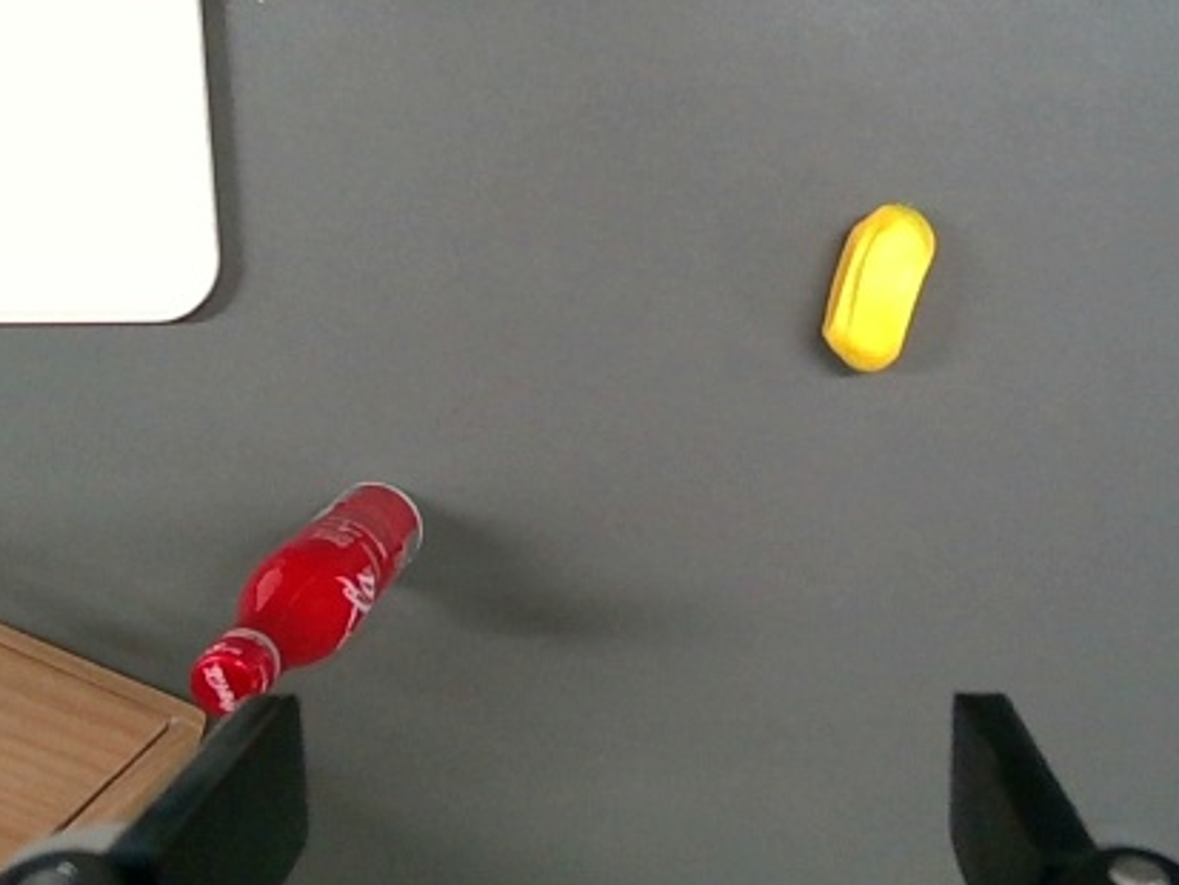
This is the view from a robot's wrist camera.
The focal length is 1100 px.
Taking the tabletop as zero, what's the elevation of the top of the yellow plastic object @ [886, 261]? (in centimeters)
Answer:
It reaches 4.9 cm.
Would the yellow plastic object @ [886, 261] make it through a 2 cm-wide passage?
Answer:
no
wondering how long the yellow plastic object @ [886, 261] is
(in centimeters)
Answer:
Around 8.1 cm long.
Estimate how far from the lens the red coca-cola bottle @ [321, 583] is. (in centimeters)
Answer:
Roughly 48.9 cm.
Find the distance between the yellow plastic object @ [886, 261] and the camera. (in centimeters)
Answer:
It's 52.6 cm away.
